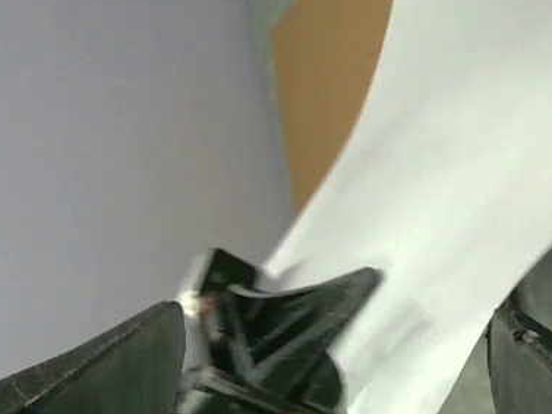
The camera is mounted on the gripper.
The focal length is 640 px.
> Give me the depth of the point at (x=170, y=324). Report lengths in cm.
14.1 centimeters.
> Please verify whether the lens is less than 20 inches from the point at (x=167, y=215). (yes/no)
No.
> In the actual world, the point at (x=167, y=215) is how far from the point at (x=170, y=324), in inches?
31.8 inches.
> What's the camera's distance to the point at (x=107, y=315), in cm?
88.0 centimeters.
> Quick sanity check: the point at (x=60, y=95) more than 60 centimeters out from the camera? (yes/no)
Yes.
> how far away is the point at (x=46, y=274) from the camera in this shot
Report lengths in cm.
88.0 centimeters.
